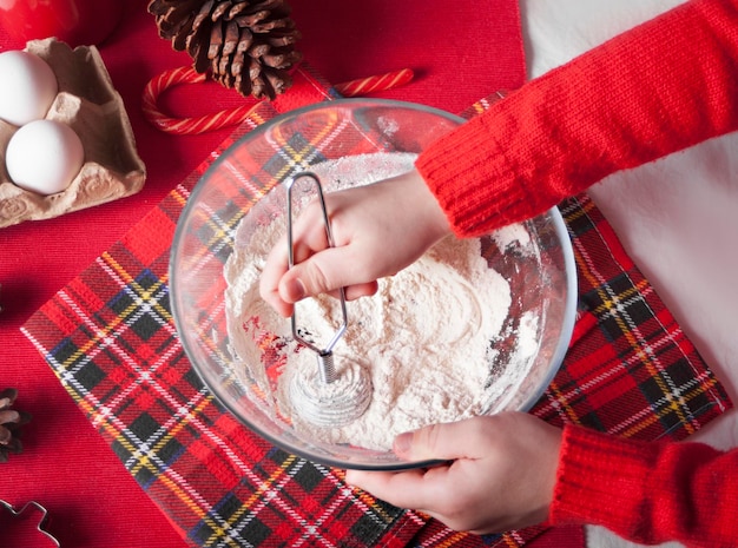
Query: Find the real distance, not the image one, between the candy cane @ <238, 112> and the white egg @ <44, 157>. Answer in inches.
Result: Just about 4.6 in.
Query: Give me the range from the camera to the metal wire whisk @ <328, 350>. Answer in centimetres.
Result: Around 58.6 cm.
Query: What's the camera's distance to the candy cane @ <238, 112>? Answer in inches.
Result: That's 27.0 in.
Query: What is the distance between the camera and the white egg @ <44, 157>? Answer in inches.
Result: Roughly 24.9 in.
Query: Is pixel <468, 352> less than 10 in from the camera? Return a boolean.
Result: false
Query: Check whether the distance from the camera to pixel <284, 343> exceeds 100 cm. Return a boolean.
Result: false
